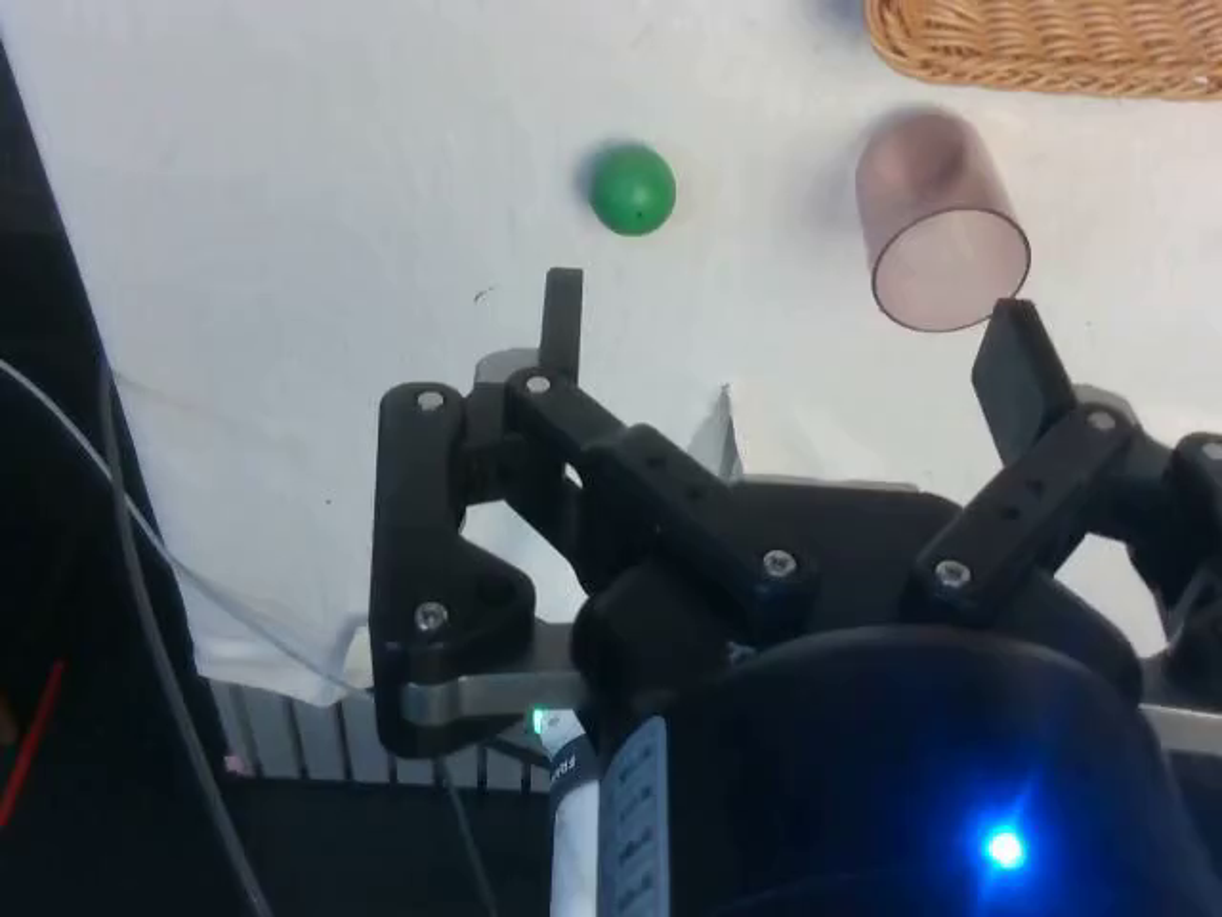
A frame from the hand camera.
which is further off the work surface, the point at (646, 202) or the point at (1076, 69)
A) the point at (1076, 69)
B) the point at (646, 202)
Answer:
A) the point at (1076, 69)
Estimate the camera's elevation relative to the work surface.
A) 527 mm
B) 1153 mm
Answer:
A) 527 mm
